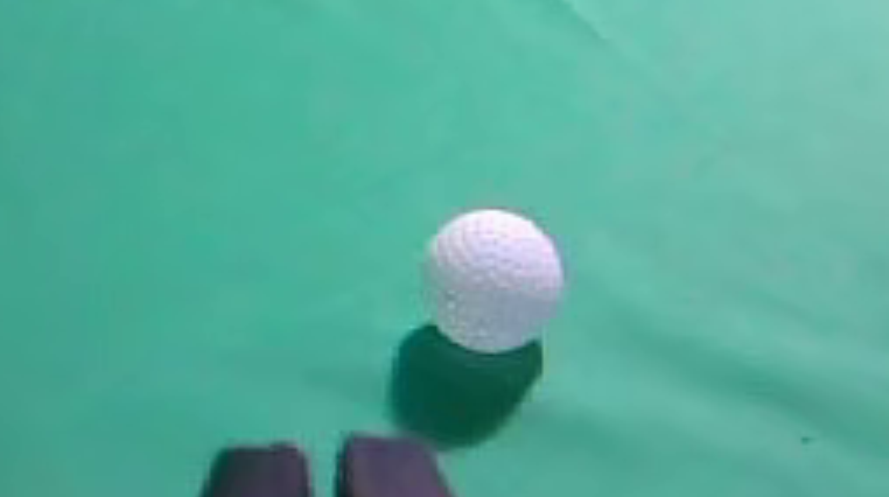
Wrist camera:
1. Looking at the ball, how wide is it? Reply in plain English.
Close to 4 cm.
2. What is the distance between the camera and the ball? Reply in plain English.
The camera is 46 cm from the ball.
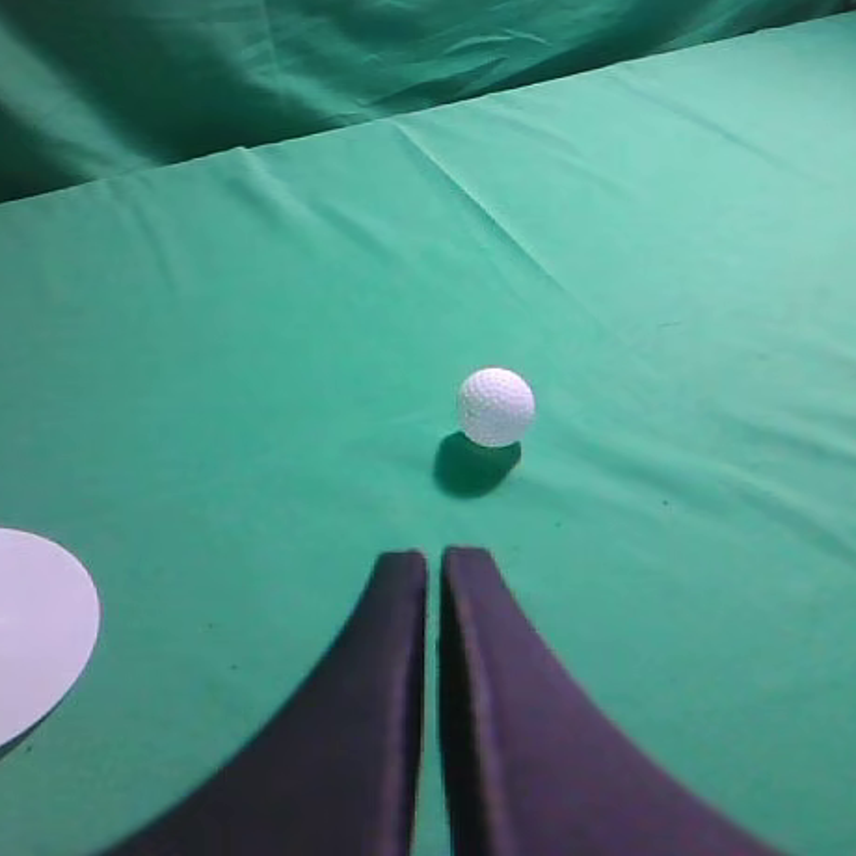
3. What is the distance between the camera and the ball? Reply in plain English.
The camera is 43 cm from the ball.
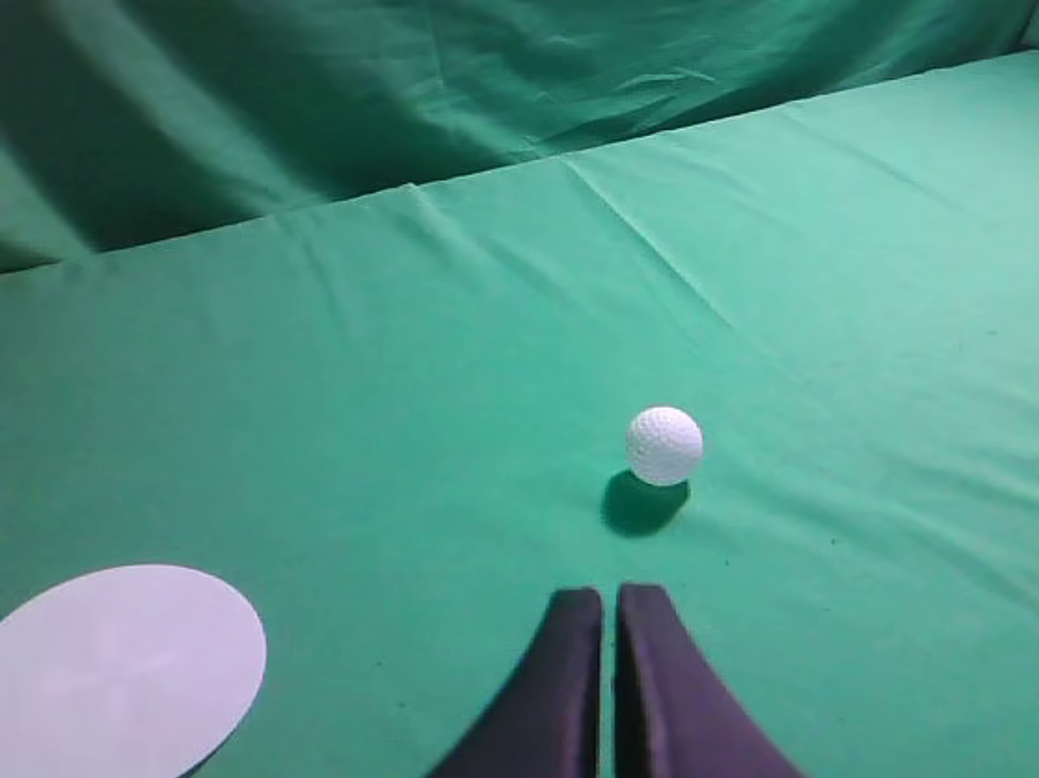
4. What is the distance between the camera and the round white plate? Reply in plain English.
The camera is 38 cm from the round white plate.
